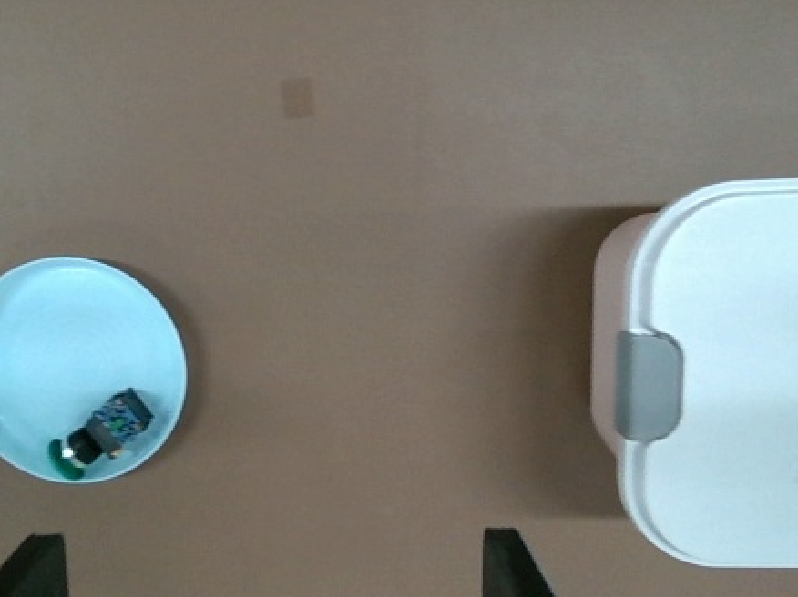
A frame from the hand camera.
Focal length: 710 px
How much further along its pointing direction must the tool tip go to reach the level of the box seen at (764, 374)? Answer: 9.7 in
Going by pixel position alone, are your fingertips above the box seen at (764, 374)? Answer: no
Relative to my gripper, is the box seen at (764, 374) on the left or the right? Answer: right
